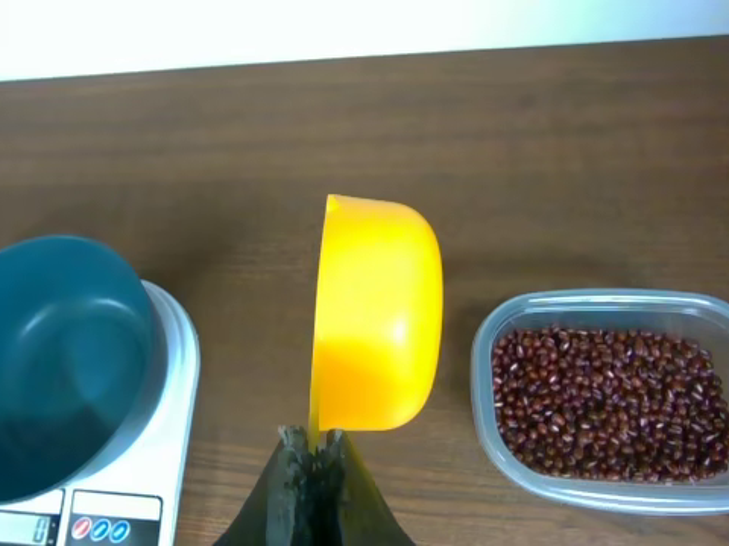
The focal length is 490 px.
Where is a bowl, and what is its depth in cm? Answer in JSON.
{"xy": [688, 316], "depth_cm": 28.8}
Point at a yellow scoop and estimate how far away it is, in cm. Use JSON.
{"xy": [378, 285], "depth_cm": 9.9}
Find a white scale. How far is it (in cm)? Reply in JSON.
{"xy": [116, 508], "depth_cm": 33.3}
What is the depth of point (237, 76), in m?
0.520
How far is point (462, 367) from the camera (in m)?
0.360
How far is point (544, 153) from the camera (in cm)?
42.6
